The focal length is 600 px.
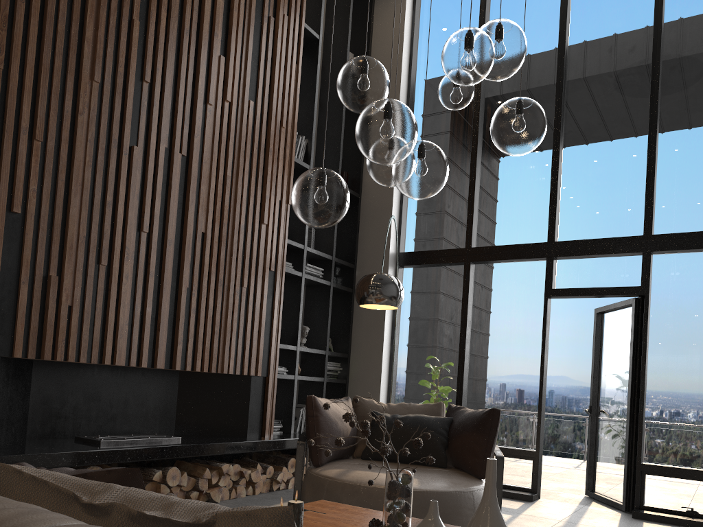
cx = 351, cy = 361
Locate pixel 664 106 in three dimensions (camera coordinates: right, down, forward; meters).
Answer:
(2.88, -2.35, 5.53)

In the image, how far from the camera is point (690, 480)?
518cm

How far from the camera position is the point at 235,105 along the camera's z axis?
4922mm

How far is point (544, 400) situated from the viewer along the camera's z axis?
5882 millimetres

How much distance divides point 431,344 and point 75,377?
3678 millimetres

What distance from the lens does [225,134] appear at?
485 cm

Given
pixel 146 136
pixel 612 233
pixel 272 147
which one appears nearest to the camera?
pixel 146 136

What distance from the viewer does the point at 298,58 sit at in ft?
18.4

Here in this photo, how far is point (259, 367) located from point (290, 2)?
3353mm

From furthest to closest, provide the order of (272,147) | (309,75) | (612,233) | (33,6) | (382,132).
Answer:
(309,75) > (612,233) > (272,147) > (33,6) > (382,132)

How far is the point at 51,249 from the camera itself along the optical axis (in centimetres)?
367

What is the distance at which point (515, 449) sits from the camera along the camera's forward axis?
5928 millimetres

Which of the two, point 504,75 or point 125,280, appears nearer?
point 504,75

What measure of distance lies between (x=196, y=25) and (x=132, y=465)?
3.40 metres

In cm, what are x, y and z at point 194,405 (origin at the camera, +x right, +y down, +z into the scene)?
(-135, 38, 516)

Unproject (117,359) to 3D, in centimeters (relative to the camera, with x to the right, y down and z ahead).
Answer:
(-159, -1, 407)

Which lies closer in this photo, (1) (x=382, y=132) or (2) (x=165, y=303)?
(1) (x=382, y=132)

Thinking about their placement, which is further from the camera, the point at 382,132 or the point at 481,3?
the point at 481,3

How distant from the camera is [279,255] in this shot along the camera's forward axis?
215 inches

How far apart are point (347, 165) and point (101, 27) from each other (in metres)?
3.51

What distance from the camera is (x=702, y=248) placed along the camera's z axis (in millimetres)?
5187

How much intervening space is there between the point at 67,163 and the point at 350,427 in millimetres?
2621

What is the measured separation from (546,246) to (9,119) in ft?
15.1
